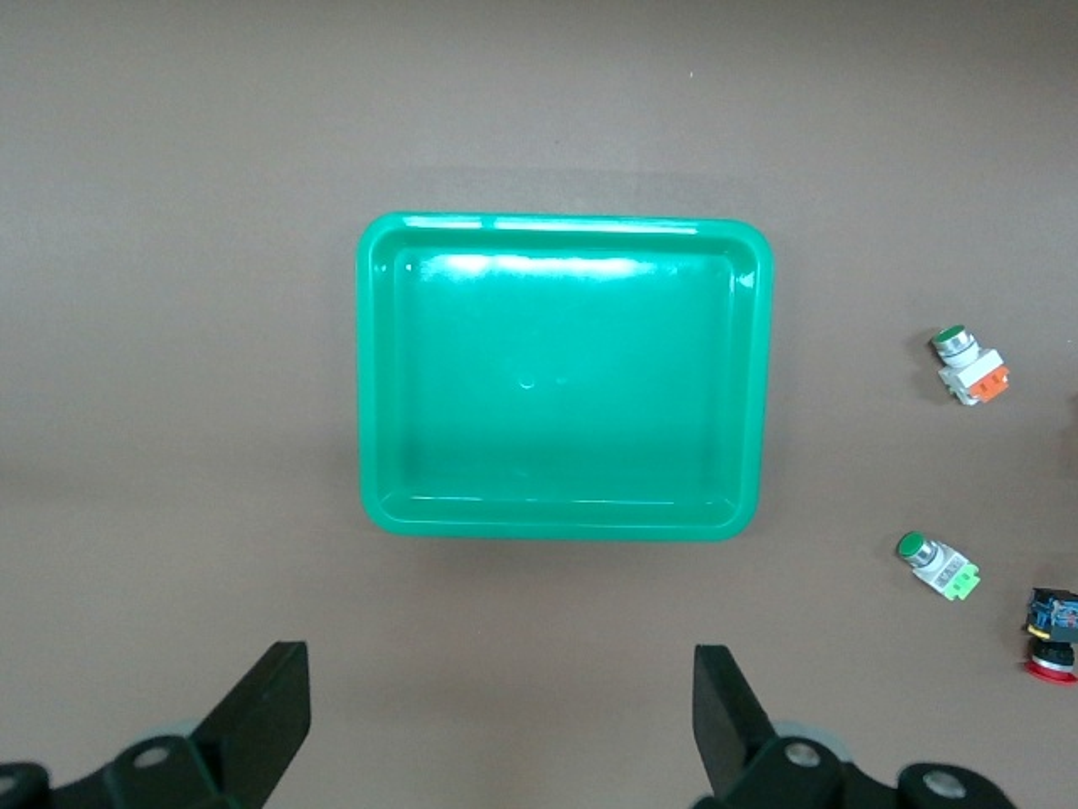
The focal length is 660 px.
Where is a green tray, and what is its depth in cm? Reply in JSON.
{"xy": [565, 375], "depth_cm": 55.4}
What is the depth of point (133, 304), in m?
0.54
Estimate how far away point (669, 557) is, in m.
0.58
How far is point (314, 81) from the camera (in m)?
0.52
